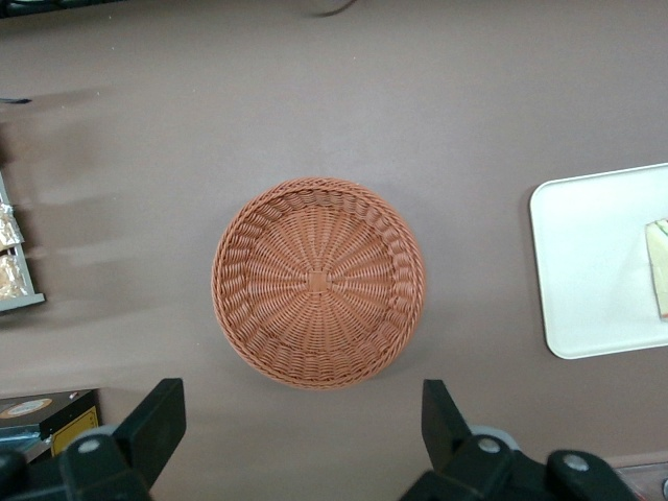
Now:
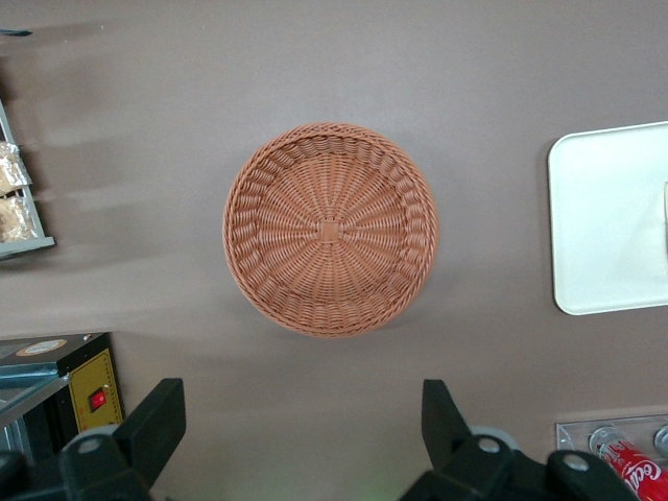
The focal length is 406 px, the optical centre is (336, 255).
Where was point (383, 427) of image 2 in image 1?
[379, 482]
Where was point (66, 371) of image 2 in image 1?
[49, 433]
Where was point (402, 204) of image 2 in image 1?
[389, 253]
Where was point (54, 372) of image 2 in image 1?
[36, 434]
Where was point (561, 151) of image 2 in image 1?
[541, 197]
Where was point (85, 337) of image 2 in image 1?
[71, 395]
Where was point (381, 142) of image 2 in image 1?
[365, 194]
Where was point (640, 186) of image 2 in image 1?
[621, 229]
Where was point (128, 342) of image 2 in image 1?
[116, 399]
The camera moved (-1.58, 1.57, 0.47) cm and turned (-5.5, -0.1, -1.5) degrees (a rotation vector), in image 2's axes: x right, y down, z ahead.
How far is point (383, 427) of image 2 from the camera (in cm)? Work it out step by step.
Match in image 1: (379, 482)
Lens distortion: small
With the camera's turn undone = (379, 482) rotated by (5.5, 0.1, 1.5) degrees = (373, 434)
Shift in x = 373 - 383 = -10 px
Pixels from centre = 373 - 336 = 37 px
Depth = (focal length * move right - pixels from centre * move ahead) / shift = (406 * (-1.58) - 37 * 0.47) / (-10) = (-641.48 - 17.39) / (-10) = -658.87 / (-10) = 65.9 cm
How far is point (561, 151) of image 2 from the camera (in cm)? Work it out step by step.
Match in image 1: (541, 197)
Lens distortion: small
With the camera's turn undone = (541, 197) rotated by (5.5, 0.1, 1.5) degrees = (548, 162)
Shift in x = 548 - 561 = -13 px
Pixels from centre = 548 - 336 = 212 px
Depth = (focal length * move right - pixels from centre * move ahead) / shift = (406 * (-1.58) - 212 * 0.47) / (-13) = (-641.48 - 99.64) / (-13) = -741.12 / (-13) = 57.0 cm
